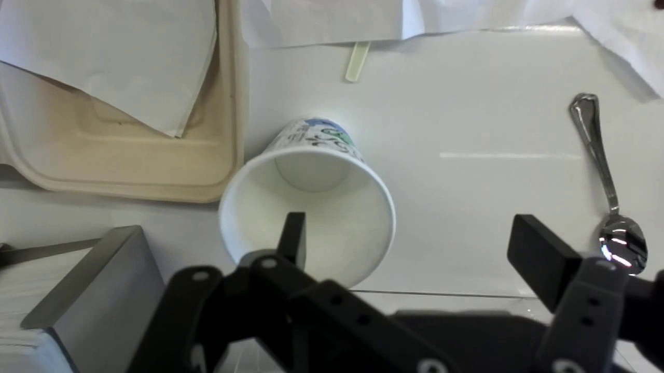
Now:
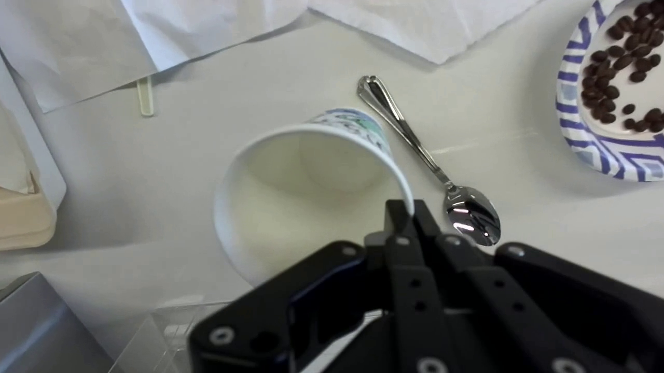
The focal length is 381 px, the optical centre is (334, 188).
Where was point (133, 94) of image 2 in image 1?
[344, 54]
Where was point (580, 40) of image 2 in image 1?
out of view
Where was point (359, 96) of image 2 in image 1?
[570, 111]
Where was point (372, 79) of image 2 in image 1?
[592, 96]
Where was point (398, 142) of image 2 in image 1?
[585, 162]
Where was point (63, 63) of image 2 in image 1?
[280, 1]
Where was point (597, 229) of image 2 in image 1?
out of view
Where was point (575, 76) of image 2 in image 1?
out of view
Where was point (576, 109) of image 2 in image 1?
out of view
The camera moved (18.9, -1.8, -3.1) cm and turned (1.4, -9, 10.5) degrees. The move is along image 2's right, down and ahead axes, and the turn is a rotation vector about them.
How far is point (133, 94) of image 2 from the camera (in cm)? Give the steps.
In image 1: (344, 54)
Lens distortion: small
Corrected for the turn = (344, 54) rotated by (-1.4, 9, -10.5) degrees = (380, 58)
Shift in x = 380 - 133 = 247 px
Pixels from centre = 380 - 334 = 46 px
Depth = (focal length · move right - pixels from centre · move ahead) / shift = (381 · 18.9 - 46 · (-3.1)) / 247 = (7200.9 - (-142.6)) / 247 = 7343.5 / 247 = 29.7 cm
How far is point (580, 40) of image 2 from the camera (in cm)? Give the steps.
In image 1: out of view, so can't triangulate
Depth by eye ≈ 23.5 cm
